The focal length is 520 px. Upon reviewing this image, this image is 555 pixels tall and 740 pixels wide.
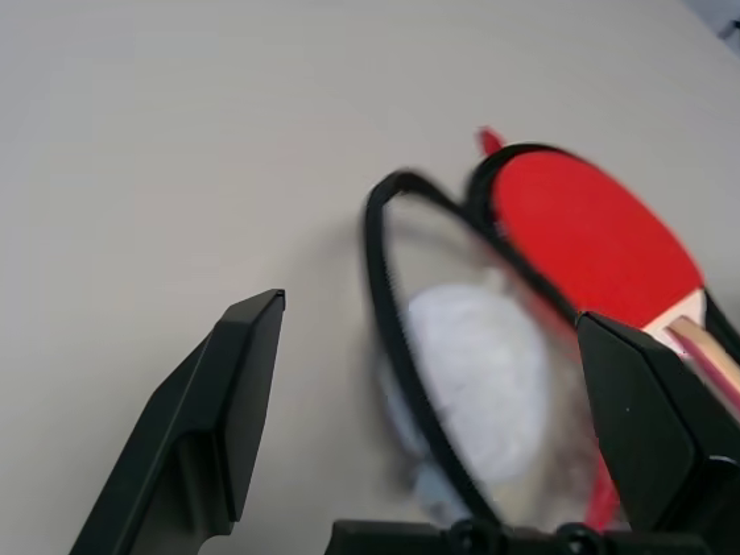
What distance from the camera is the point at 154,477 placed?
0.231 ft

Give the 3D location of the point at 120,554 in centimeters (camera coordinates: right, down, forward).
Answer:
(-2.9, 3.2, 6.1)

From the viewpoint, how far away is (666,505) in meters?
0.08

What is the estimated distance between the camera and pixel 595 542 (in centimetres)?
5.8

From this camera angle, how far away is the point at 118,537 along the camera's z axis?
0.205 ft

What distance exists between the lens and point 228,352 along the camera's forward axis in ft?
0.31

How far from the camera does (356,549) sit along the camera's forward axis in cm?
5.8

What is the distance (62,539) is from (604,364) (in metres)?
0.16

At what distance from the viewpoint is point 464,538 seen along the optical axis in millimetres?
60

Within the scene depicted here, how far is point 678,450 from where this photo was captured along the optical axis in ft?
0.26

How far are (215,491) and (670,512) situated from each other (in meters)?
0.07

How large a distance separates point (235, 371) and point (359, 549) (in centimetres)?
4.1

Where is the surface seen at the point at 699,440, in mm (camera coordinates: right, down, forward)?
(51, 25, 77)

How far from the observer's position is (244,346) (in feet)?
0.31

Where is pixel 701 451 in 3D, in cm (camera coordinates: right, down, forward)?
(5.0, 2.6, 7.6)
